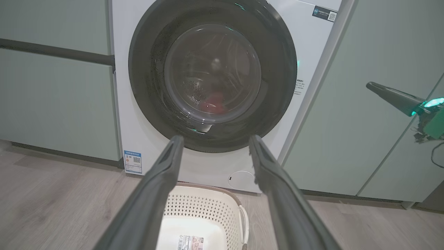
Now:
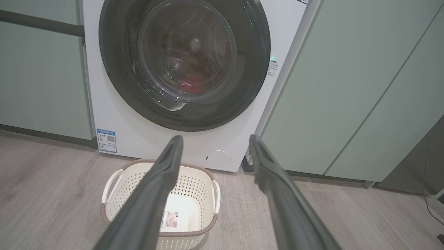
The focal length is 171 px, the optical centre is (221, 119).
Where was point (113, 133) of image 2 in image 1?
[139, 154]
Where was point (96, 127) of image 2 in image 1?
[123, 149]
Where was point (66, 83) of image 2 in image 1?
[96, 108]
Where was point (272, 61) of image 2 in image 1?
[298, 80]
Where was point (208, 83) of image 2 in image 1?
[231, 104]
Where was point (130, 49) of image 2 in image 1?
[157, 75]
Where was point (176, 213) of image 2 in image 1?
[201, 238]
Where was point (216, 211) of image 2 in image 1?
[245, 241]
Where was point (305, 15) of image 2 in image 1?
[333, 32]
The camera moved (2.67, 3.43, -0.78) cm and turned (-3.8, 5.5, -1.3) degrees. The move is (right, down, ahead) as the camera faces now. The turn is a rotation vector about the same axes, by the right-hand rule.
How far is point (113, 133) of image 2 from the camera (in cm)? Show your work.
In image 1: (139, 154)
Lens distortion: small
With the camera's turn undone = (139, 154) rotated by (3.8, -5.5, 1.3) degrees = (118, 142)
Shift in y = 142 - 133 = 9 px, too small to triangulate
Depth by eye ≈ 65.0 cm
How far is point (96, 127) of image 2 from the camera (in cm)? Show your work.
In image 1: (123, 149)
Lens distortion: small
With the camera's turn undone = (123, 149) rotated by (3.8, -5.5, 1.3) degrees = (100, 136)
Shift in y = 136 - 127 = 9 px, too small to triangulate
Depth by eye ≈ 63.3 cm
